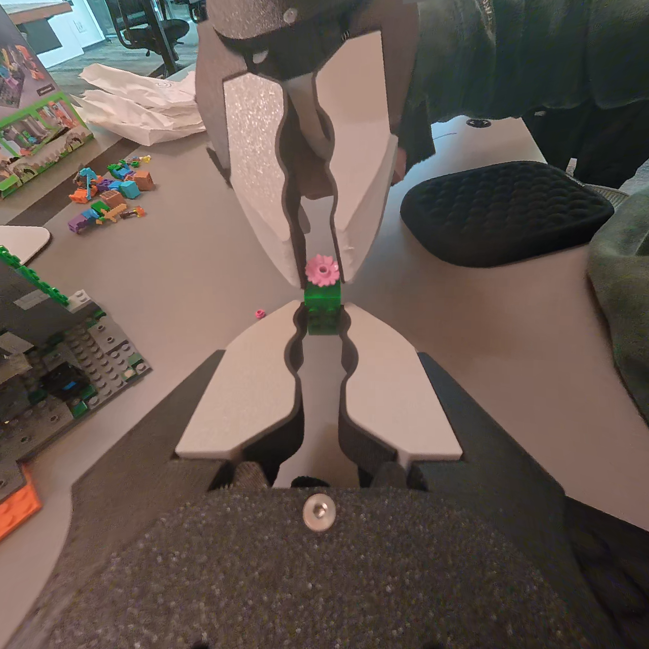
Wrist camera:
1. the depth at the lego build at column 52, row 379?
Estimated at 17.0 centimetres.
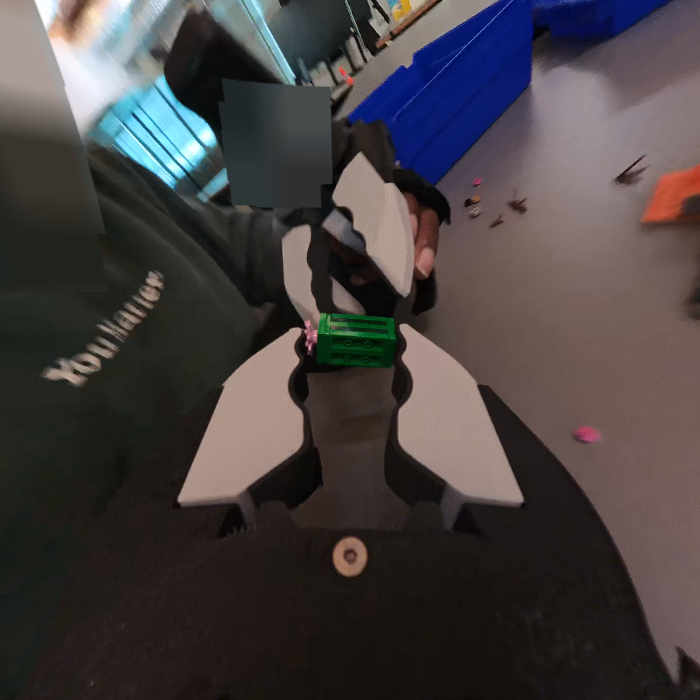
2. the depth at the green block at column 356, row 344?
Estimated at 12.2 centimetres.
